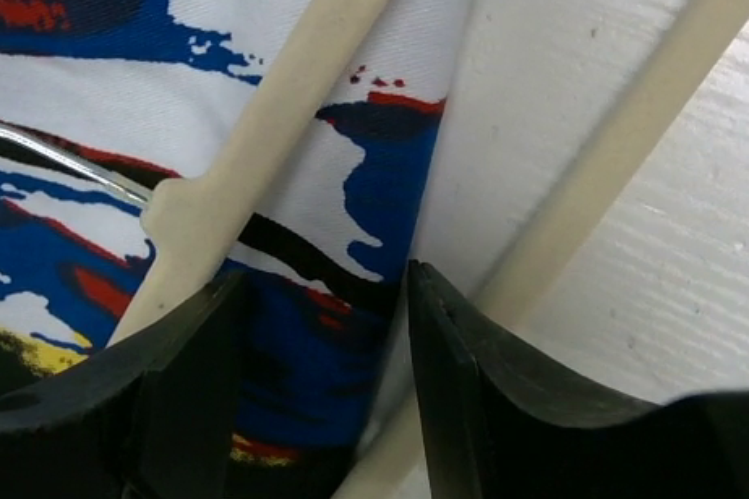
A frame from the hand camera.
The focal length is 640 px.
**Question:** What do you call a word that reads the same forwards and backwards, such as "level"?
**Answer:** It is called a palindrome.

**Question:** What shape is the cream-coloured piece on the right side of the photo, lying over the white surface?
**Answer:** It is a long, narrow, straight bar.

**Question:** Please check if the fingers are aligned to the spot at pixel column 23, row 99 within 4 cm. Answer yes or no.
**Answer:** No

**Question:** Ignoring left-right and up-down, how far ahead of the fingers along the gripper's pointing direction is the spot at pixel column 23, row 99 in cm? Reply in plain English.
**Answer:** Roughly 4.8 cm.

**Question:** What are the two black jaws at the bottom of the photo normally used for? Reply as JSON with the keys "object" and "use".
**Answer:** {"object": "black gripper jaws", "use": "grasping and holding objects"}

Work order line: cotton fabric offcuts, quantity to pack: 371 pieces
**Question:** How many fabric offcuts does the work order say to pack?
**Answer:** The work order says to pack 371 pieces.

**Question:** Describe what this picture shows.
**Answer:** Two black gripper jaws reach in over a white surface with cream-coloured bars, a thin metal rod and a piece of fabric patterned in blue, white, red, black and yellow.

